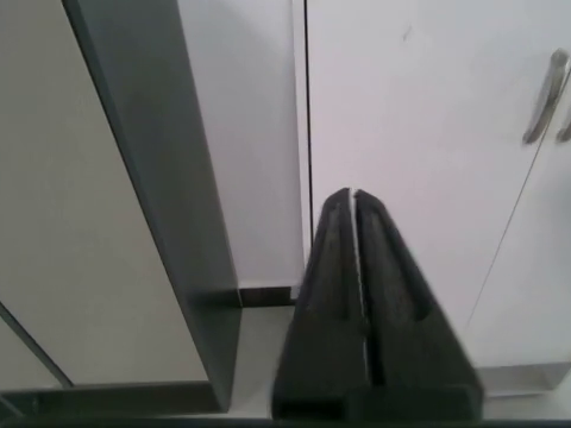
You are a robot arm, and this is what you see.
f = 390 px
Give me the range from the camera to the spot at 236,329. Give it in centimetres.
86.4 centimetres.
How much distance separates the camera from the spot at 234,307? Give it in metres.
0.857 metres.
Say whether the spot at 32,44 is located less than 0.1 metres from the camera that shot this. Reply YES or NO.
NO.
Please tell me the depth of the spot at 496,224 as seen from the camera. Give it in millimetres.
414 millimetres.
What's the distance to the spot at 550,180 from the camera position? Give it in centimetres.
38.2 centimetres.
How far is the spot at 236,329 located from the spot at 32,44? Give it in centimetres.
67.9 centimetres.
